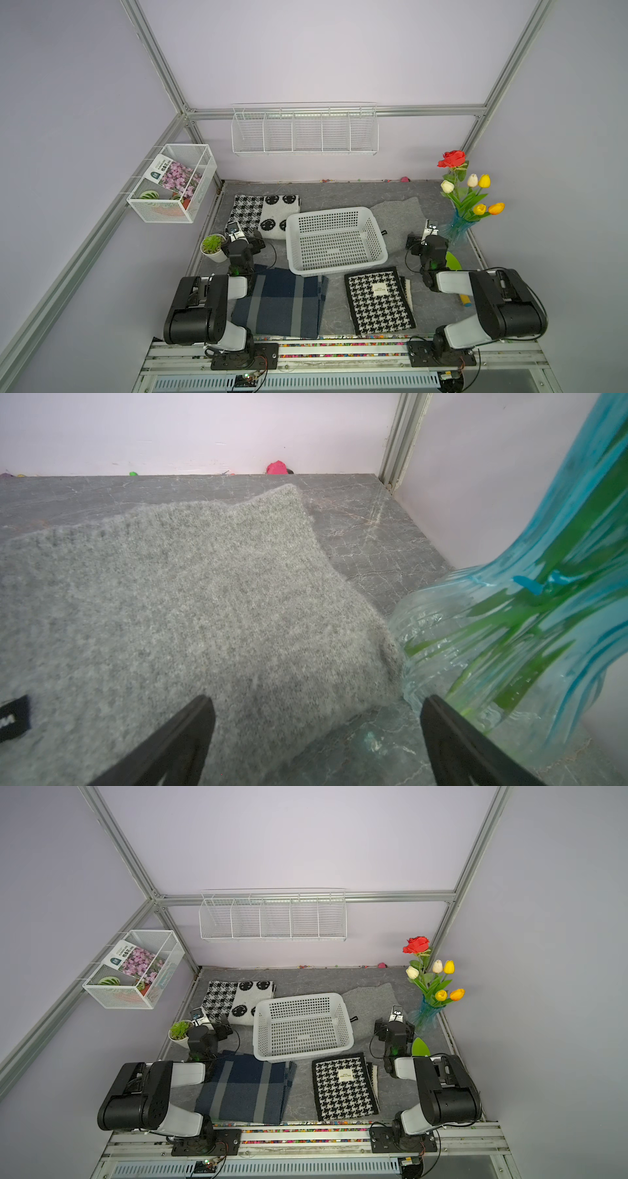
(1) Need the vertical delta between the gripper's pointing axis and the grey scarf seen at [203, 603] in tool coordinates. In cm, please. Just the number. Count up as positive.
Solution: 1.1
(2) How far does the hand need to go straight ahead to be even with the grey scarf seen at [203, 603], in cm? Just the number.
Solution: 6.8
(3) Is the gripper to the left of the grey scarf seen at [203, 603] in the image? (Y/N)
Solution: N.
